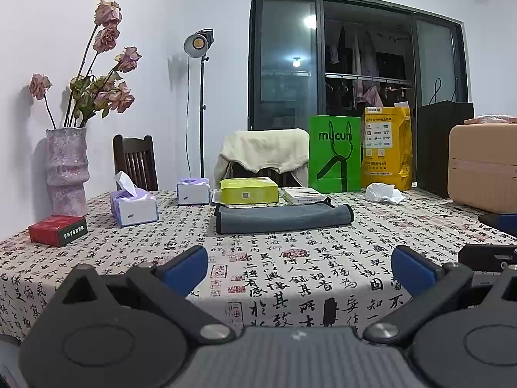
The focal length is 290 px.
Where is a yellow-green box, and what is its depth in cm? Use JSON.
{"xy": [247, 190], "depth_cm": 81.6}
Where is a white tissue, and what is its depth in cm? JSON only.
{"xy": [379, 192], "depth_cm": 83.2}
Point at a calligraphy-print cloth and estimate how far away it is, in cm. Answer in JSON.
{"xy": [330, 275], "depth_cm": 37.6}
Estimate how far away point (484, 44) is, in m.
2.68
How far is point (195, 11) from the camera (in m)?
2.08
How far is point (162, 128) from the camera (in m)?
1.73
